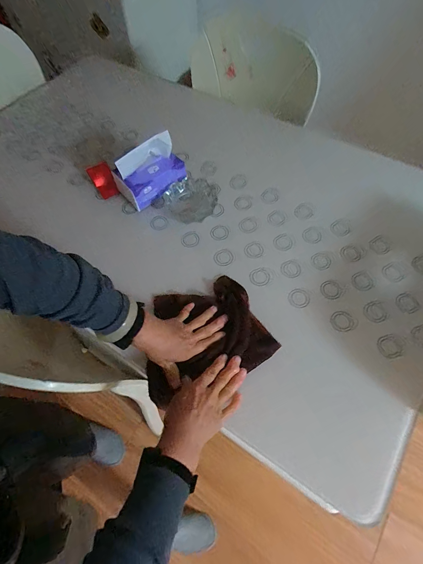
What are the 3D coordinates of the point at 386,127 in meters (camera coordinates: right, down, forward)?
(0.692, -0.608, 1.165)

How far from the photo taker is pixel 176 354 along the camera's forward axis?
51.6 cm

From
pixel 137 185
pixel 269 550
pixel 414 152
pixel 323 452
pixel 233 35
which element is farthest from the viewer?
pixel 414 152

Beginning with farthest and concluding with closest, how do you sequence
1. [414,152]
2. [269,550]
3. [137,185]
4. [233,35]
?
[414,152] → [269,550] → [233,35] → [137,185]

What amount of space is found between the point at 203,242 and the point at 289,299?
0.244 metres

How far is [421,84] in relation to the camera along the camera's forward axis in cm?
104.0

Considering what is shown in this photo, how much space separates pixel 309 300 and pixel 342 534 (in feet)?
2.980

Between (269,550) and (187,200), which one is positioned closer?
(187,200)

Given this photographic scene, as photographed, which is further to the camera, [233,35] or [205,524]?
[205,524]

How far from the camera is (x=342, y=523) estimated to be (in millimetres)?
992

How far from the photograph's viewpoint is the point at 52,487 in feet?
1.381

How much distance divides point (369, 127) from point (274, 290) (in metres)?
0.969

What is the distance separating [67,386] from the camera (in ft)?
1.407

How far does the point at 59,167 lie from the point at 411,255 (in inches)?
37.49

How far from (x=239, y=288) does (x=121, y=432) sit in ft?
2.950

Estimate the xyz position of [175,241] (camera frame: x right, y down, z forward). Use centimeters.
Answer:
(-8.7, -9.7, 70.8)

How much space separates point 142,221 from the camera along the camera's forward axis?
743 millimetres

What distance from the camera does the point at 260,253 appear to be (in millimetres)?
689

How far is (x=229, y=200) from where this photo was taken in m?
0.749

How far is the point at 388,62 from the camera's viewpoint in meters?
0.993

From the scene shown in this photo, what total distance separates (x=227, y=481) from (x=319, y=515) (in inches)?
12.59

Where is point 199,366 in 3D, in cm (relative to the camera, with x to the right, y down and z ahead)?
(-2.3, 15.8, 55.2)

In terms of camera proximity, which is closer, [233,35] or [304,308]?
[304,308]
